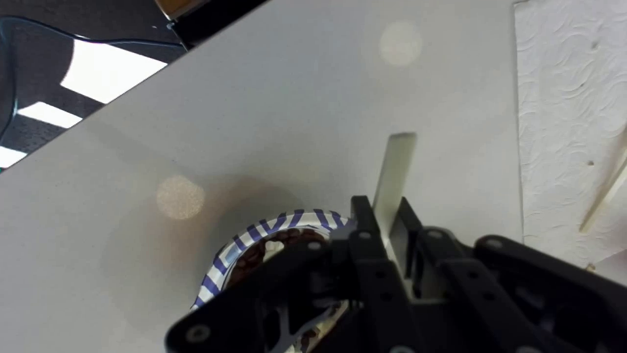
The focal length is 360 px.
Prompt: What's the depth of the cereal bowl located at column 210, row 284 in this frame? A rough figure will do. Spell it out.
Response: nine inches

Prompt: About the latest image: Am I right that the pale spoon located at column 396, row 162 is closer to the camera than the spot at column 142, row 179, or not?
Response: yes

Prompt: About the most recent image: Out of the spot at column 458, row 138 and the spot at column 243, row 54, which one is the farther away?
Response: the spot at column 458, row 138

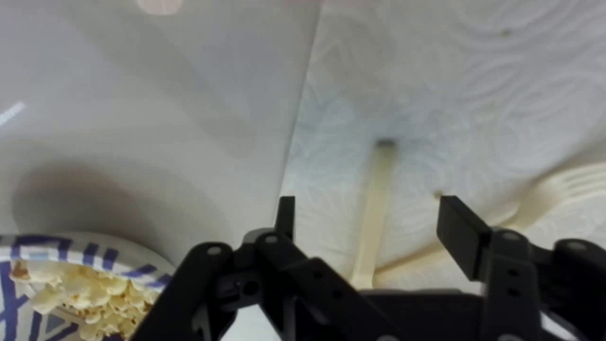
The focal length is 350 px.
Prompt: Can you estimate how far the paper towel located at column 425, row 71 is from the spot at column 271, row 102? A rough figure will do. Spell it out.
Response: three inches

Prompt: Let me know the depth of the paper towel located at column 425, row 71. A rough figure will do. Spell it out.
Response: six inches

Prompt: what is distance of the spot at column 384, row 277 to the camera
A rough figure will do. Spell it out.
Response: nine inches

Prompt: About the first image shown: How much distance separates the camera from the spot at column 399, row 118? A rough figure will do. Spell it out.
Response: eleven inches

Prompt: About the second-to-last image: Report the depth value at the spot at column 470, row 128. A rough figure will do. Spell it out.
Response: twelve inches

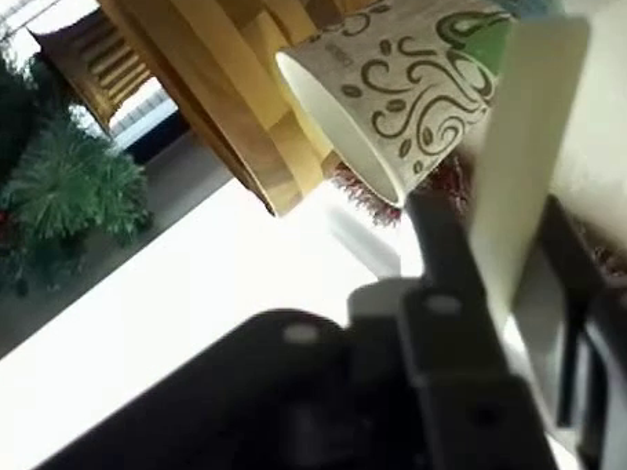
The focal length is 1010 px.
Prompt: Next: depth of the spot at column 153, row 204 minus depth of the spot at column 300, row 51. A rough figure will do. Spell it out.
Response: forty-five inches

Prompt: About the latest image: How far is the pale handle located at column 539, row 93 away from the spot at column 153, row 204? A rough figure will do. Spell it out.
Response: fifty-eight inches

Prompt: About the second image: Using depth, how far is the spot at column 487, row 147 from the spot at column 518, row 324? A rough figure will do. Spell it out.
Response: four inches

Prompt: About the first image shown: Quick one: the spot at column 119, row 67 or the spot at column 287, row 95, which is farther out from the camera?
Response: the spot at column 119, row 67

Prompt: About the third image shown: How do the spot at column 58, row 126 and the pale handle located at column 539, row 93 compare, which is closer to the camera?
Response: the pale handle located at column 539, row 93

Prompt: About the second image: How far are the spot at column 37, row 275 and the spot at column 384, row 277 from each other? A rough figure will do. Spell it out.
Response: eight inches

